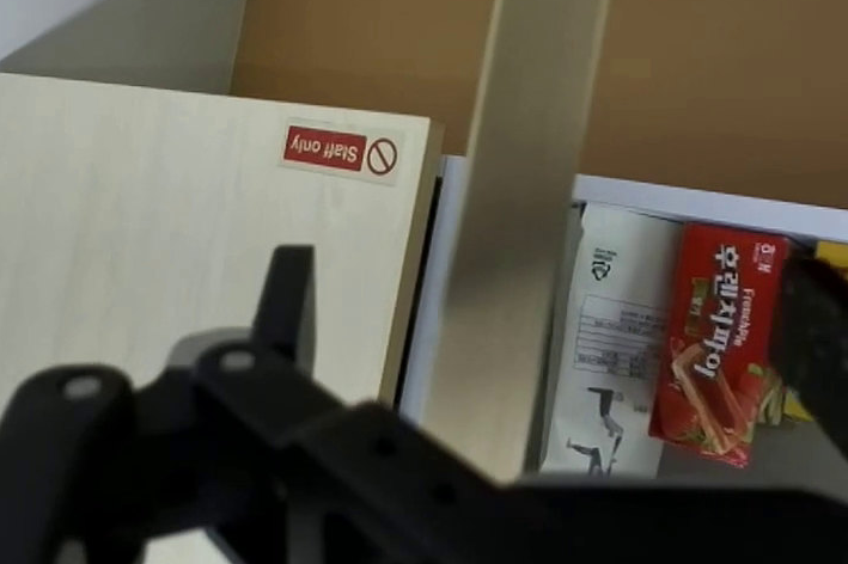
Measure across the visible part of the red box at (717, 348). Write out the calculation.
Actual span ≈ 12.8 cm
Edge pixels: (699, 453), (738, 229)
Span in the image = sqrt((738 - 699)^2 + (453 - 229)^2) = 227 px
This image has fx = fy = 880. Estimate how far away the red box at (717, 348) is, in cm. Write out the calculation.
Distance = focal length * actual span / span in the image = 880 * 12.8 / 227 = 49.6 cm
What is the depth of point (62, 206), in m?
0.753
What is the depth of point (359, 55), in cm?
100.2
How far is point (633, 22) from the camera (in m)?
0.808
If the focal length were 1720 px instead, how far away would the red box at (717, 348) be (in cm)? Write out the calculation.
Distance = focal length * actual span / span in the image = 1720 * 12.8 / 227 = 97.0 cm
